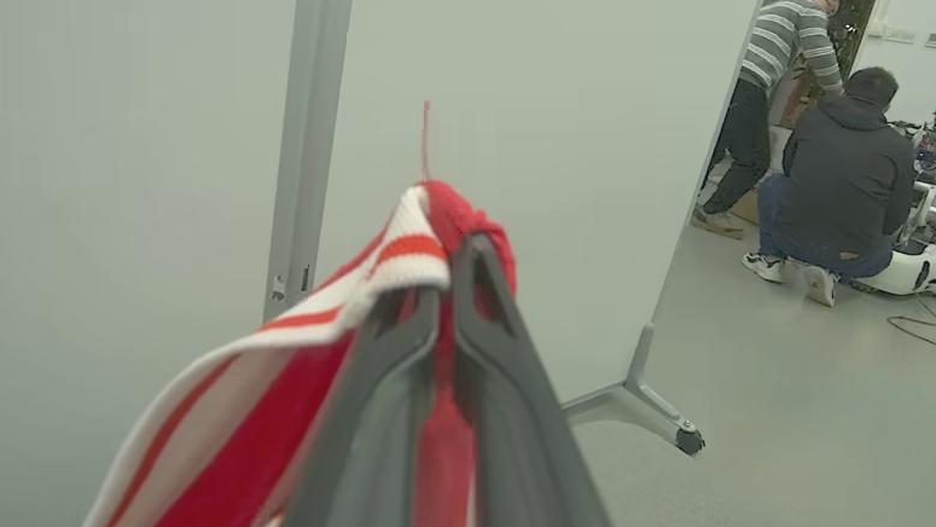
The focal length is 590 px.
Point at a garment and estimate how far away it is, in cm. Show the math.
Pixel: (850, 171)
Edges: (840, 251), (856, 101)
Size in the image = √((856 − 840)² + (251 − 101)²) = 151 px
Actual size ≈ 63.1 cm
Depth = focal length × actual size / size in the image = 590 × 63.1 / 151 = 246.5 cm
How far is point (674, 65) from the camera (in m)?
1.17
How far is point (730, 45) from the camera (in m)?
1.25
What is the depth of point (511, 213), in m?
1.02
